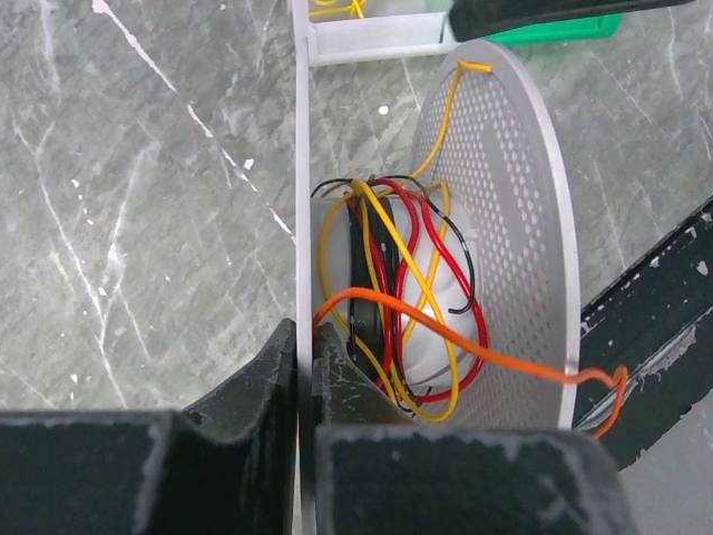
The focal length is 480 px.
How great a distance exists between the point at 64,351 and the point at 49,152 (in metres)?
0.148

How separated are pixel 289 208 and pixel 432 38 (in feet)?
0.526

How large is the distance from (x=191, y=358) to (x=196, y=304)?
0.133ft

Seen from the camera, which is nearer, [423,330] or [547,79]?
[423,330]

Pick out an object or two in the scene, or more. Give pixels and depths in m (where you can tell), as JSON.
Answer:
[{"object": "perforated flange", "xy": [518, 223], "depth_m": 0.145}, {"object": "thin orange cable", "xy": [484, 351]}, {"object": "thin white strip", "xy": [303, 223]}]

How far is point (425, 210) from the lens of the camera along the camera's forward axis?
17.8 cm

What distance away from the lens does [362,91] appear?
375 millimetres

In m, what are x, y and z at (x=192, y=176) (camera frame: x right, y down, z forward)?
(-0.124, -0.068, 0.357)

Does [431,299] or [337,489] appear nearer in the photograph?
[337,489]

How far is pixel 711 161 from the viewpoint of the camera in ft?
1.358

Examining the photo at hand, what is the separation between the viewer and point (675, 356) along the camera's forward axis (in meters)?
0.402

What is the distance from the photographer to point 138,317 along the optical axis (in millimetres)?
350

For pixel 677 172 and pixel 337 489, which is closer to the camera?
pixel 337 489

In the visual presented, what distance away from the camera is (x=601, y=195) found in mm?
401

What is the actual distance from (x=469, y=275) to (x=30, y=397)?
34.0cm

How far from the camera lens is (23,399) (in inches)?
13.32

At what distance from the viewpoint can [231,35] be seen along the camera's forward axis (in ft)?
1.187

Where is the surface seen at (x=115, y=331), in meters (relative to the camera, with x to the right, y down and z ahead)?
(-0.180, 0.048, 0.348)
